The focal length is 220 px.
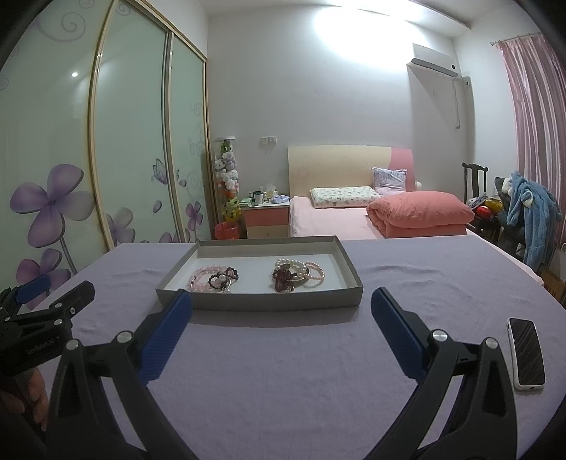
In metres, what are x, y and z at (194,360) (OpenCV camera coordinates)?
(-0.106, 0.157, 0.213)

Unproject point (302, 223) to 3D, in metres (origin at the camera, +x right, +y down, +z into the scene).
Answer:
(0.145, -0.052, 1.574)

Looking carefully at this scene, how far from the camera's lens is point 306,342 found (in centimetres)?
24.2

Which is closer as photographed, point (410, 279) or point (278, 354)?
point (278, 354)

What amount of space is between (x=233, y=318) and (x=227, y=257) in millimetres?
206

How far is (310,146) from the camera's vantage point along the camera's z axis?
84.70 inches

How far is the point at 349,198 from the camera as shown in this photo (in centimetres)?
187.6

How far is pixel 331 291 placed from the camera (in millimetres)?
286

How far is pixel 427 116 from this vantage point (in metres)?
1.961

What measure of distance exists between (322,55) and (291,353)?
2.704 m

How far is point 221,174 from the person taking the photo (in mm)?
2135

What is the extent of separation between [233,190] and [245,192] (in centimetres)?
20.5

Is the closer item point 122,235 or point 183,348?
point 183,348

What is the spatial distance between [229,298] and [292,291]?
10.6 cm

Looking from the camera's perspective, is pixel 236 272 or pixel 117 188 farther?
pixel 117 188

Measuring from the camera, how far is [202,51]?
5.563 ft

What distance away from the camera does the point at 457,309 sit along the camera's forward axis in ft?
0.791
